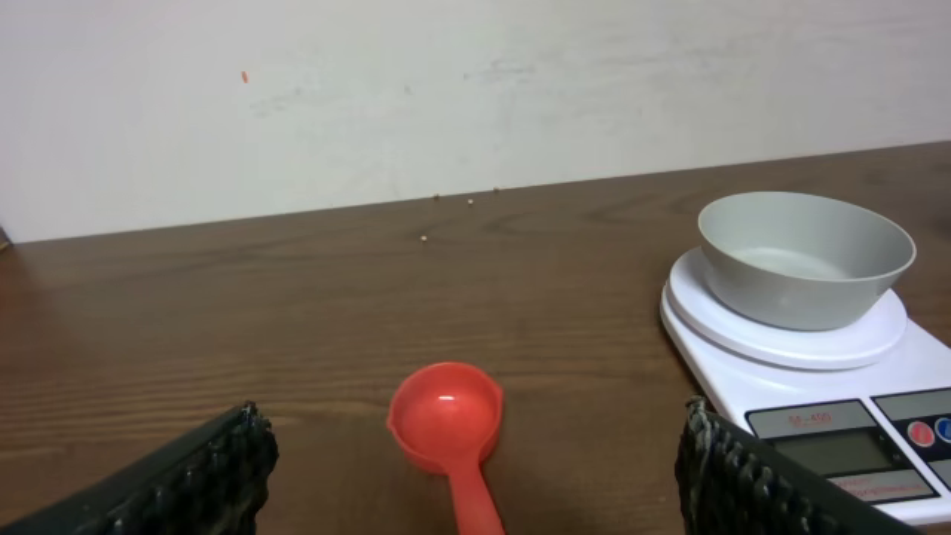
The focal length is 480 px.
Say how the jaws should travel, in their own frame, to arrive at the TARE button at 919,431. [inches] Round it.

9 inches to the right; 4 inches down; 5 inches forward

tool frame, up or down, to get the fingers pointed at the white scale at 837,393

Down

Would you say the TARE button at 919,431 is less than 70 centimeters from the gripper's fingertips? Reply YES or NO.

YES

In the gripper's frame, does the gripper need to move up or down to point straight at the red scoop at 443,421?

Down

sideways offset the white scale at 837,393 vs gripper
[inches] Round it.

8 inches to the right

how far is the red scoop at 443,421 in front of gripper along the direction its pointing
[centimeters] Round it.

Roughly 15 centimeters

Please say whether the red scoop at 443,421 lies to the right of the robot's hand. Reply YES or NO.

NO

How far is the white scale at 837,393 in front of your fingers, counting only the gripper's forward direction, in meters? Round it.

Roughly 0.14 meters

